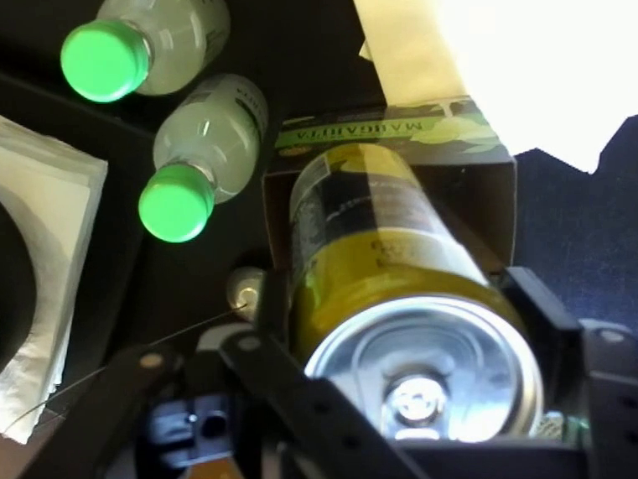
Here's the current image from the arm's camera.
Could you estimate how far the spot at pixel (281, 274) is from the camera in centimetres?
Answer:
15.5 centimetres
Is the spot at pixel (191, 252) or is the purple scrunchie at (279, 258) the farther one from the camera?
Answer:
not in frame
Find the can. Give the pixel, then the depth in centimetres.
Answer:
(374, 237), 15.9 centimetres
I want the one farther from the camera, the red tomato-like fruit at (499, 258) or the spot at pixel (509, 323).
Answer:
not in this picture
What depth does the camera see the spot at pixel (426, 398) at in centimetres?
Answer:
14.0 centimetres
